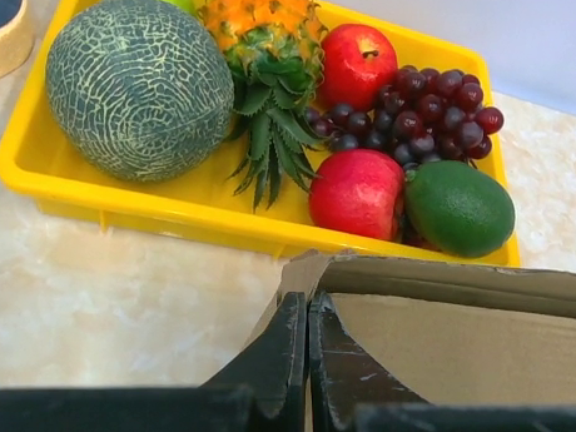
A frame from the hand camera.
To crop away whatever lies beyond the round red fruit near (358, 54), on the side opposite the green fruit near (458, 209), which edge of the image would you trim, left or right?
Answer:
left
Suppose the box near (470, 334) gets nudged to the right in the picture; would it end up more centred?
Answer:
no
Measuring x from the photo's centre, increasing to the right, is the green fruit near (458, 209)'s horizontal error negative or positive?
Answer:
positive
